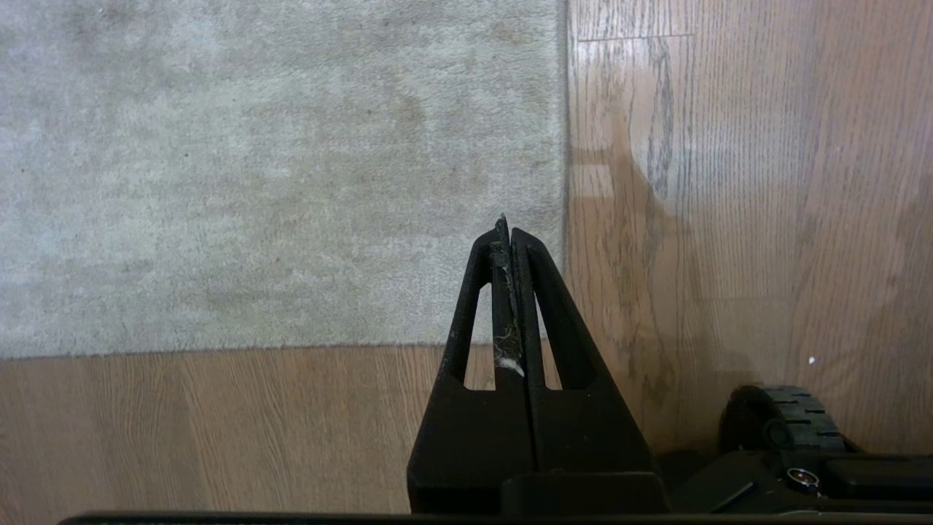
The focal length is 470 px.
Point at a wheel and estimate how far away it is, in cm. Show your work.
Position in the image: (775, 418)
Edges: (721, 419), (831, 419)
Apparent size = 831 - 721 = 110 px
Actual size ≈ 12.3 cm
Depth = focal length · actual size / apparent size = 470 · 12.3 / 110 = 52.6 cm
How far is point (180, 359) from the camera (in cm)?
60.6
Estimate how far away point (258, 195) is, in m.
0.550
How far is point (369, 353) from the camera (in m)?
0.591
